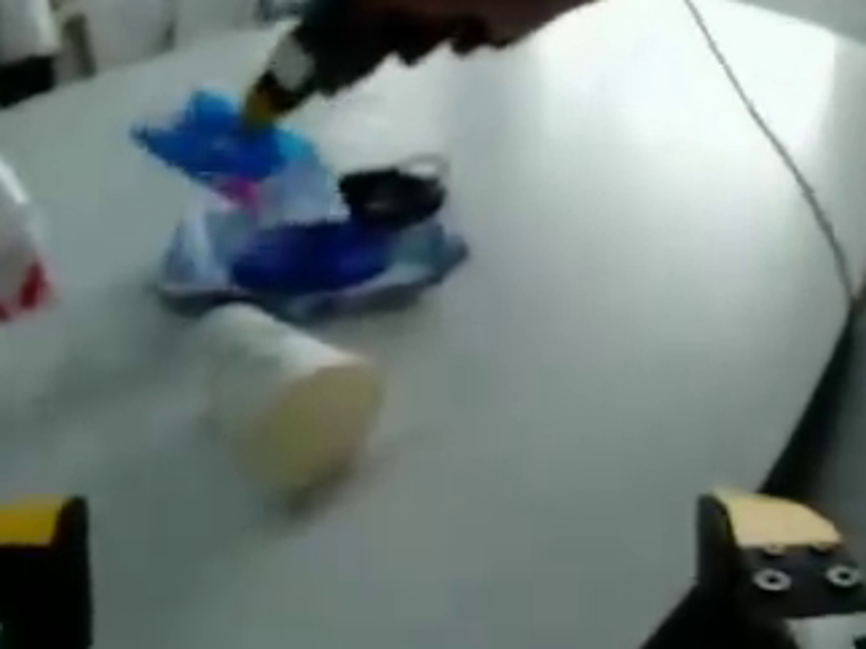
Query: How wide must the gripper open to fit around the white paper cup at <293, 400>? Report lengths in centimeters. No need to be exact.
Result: About 8 centimeters.
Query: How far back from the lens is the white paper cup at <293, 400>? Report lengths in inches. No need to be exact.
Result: About 9 inches.
